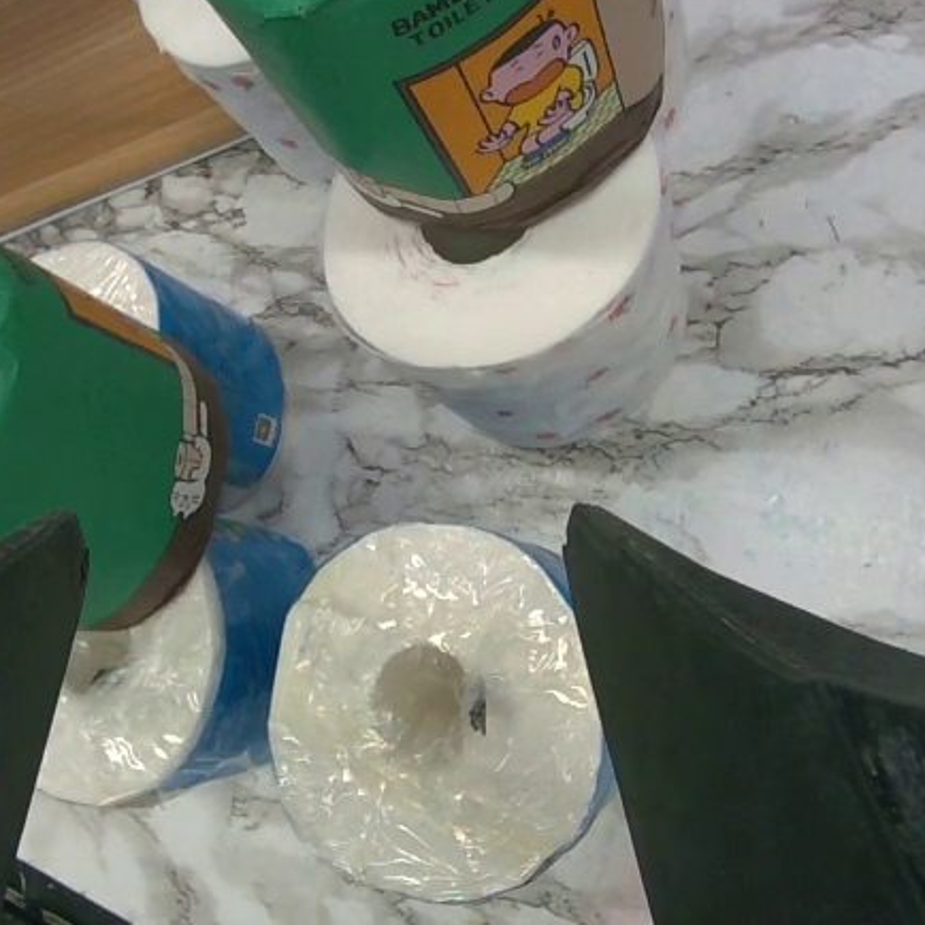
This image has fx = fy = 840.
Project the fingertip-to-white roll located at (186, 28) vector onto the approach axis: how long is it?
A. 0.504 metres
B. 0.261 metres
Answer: B. 0.261 metres
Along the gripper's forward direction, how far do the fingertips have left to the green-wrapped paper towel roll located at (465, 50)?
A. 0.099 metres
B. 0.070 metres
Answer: A. 0.099 metres
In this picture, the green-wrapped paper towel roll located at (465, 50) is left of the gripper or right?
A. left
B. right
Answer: B. right
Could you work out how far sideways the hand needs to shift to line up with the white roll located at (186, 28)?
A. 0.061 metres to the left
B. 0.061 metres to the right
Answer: A. 0.061 metres to the left
